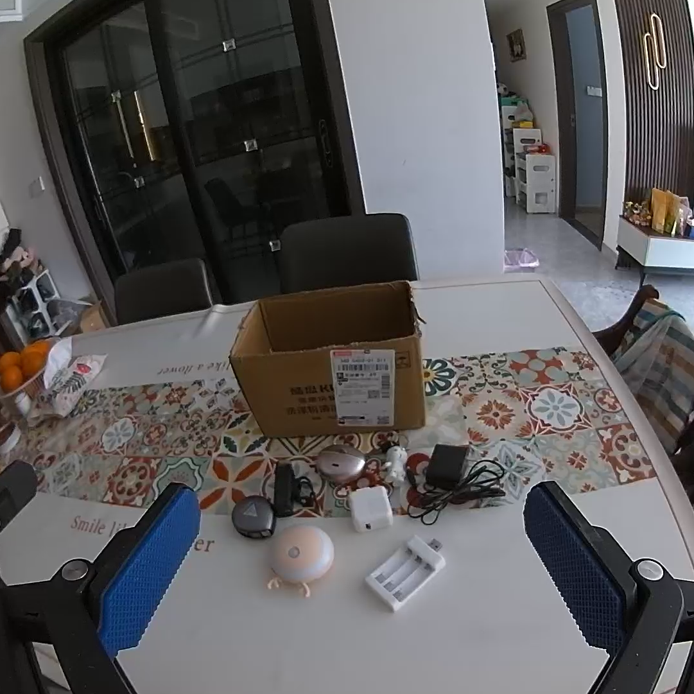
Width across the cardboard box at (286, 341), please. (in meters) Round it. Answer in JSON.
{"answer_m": 0.23}
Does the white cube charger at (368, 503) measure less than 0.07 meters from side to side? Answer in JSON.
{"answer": true}
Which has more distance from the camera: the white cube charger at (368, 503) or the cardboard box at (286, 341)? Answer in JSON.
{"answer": "cardboard box"}
